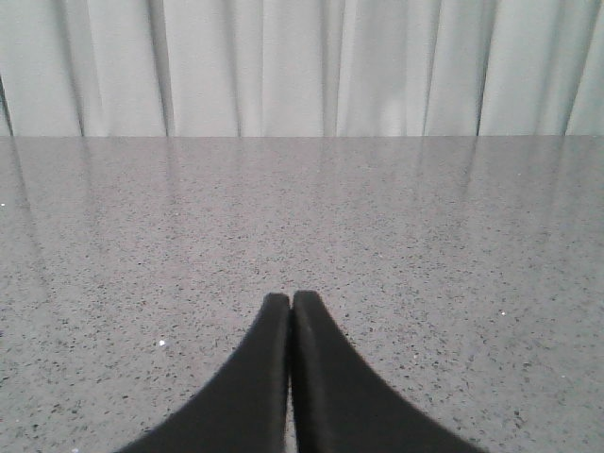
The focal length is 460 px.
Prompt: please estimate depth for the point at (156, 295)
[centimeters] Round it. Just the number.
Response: 34

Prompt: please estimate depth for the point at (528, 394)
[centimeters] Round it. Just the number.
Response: 25

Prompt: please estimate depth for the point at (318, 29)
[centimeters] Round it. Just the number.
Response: 71

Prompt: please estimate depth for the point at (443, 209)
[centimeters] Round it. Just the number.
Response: 48

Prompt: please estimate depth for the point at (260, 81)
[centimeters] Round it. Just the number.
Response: 73

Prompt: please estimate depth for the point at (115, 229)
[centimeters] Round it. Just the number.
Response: 44

